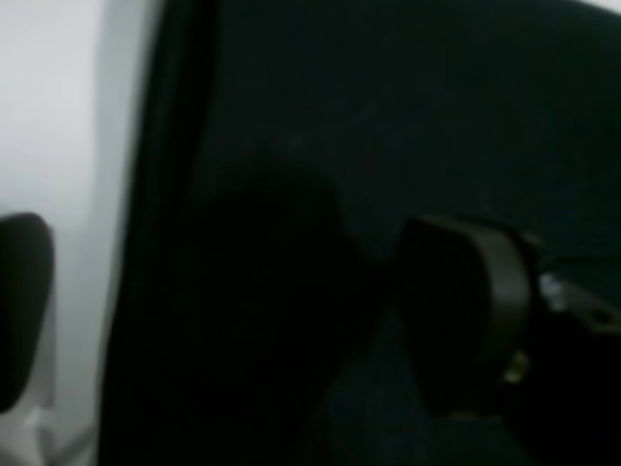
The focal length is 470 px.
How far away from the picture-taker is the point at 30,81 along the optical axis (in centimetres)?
10.5

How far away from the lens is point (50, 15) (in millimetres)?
106

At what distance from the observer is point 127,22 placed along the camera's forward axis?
112 mm

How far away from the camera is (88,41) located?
0.358ft

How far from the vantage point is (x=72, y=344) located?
103 mm

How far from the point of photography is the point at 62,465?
0.355 ft

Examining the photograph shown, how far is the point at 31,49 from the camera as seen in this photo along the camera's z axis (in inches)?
4.12

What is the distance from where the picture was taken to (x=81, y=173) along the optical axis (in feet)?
0.355

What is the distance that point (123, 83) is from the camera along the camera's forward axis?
0.366ft
